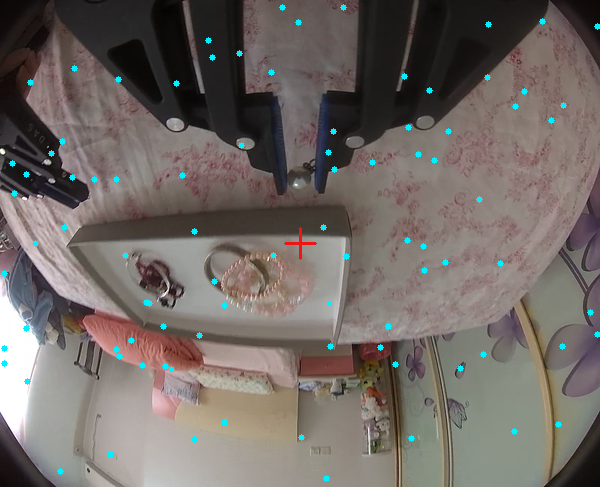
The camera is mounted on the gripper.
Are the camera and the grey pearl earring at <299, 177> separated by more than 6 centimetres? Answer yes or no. Yes.
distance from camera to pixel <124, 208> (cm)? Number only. 17.8
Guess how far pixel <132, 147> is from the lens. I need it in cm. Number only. 13.6
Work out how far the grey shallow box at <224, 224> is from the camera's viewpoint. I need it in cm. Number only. 16.3
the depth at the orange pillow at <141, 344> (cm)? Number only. 90.1
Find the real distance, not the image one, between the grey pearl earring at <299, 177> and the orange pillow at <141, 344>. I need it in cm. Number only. 126.8
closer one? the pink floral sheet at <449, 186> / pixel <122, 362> pink floral sheet at <449, 186>
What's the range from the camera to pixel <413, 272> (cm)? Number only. 22.8
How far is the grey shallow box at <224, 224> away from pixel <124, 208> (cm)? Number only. 12.1
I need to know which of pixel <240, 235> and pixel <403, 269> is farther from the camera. pixel <403, 269>
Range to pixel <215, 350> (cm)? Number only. 124.9
